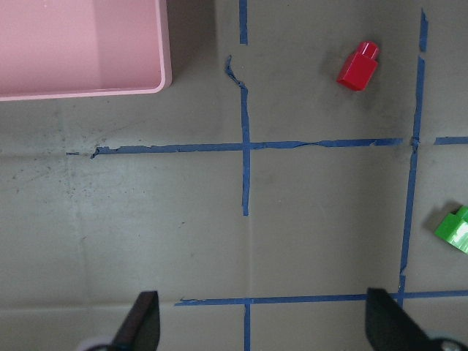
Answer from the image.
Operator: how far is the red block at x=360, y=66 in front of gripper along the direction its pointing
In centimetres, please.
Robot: 28.6 centimeters
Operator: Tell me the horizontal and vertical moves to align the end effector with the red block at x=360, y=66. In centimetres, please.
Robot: right by 14.3 centimeters / up by 16.4 centimeters
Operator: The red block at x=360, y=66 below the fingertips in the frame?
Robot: no
